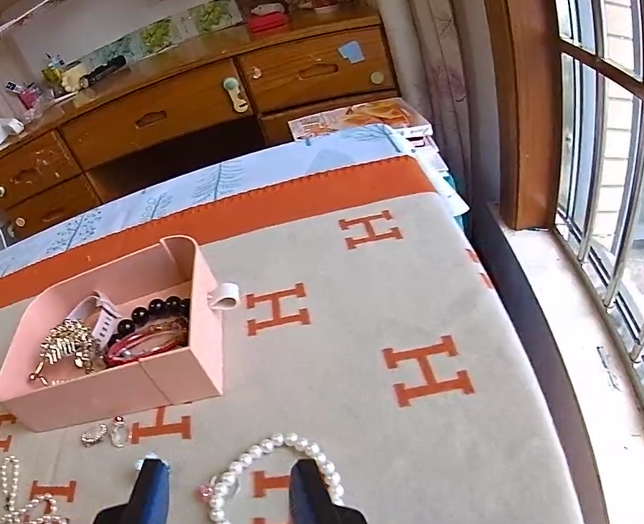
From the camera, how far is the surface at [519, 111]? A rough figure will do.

That's 0.73 m.

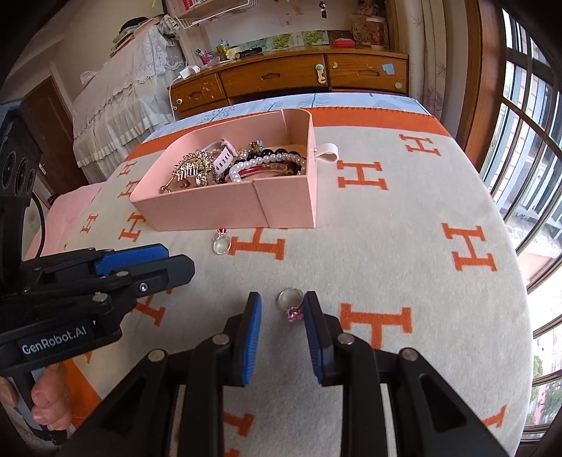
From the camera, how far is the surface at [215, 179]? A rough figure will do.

That's 0.20 m.

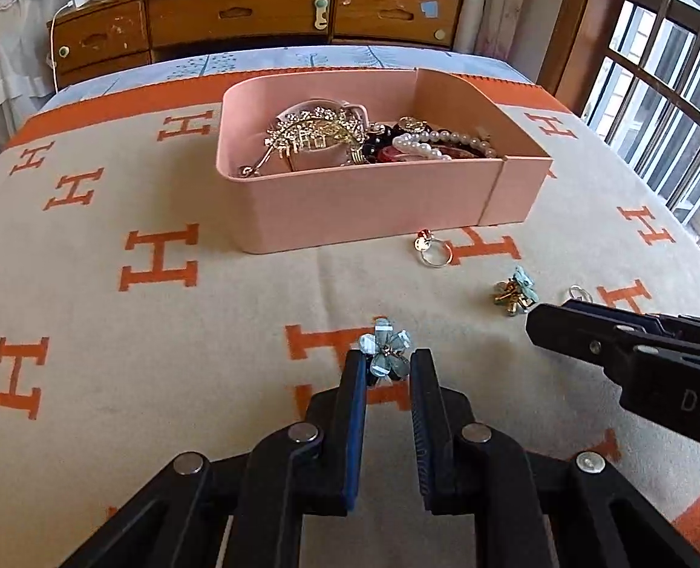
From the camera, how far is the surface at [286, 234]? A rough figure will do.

That's 0.18 m.

